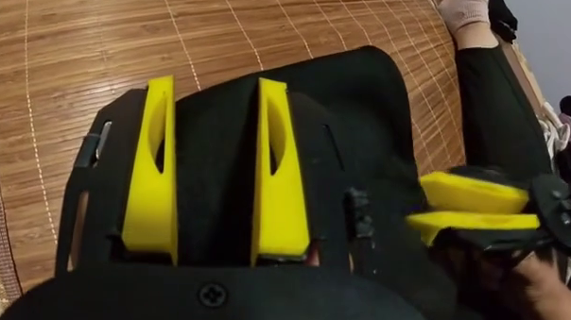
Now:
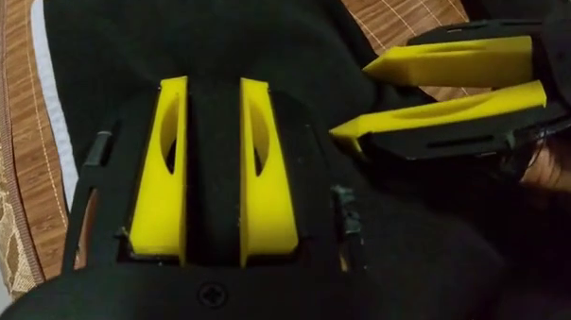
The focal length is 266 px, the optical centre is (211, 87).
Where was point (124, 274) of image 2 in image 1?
on the gripper
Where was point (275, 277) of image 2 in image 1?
on the gripper
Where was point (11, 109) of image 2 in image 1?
out of view
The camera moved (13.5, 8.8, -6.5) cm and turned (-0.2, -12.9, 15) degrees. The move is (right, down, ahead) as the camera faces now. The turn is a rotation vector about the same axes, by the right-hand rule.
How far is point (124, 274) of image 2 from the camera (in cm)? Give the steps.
In image 1: it moves with the camera, so can't triangulate
Estimated depth ≈ 4.8 cm
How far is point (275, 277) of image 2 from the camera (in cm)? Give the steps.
In image 1: it moves with the camera, so can't triangulate
Estimated depth ≈ 4.9 cm
